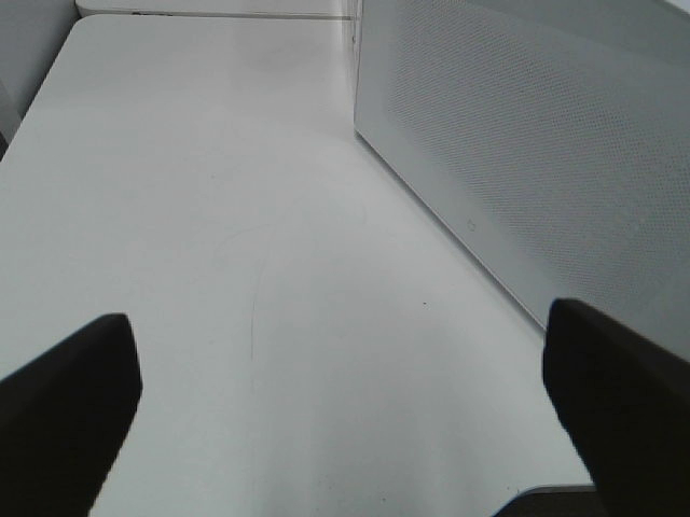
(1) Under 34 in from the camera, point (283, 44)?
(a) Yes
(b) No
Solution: a
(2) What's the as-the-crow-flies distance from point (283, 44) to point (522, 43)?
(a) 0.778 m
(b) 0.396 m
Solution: b
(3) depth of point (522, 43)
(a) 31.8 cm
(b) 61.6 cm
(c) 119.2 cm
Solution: a
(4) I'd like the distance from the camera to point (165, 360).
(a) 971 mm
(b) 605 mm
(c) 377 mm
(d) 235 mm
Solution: c
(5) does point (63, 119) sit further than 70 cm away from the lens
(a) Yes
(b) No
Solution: b
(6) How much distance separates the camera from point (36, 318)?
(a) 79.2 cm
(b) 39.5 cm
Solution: b
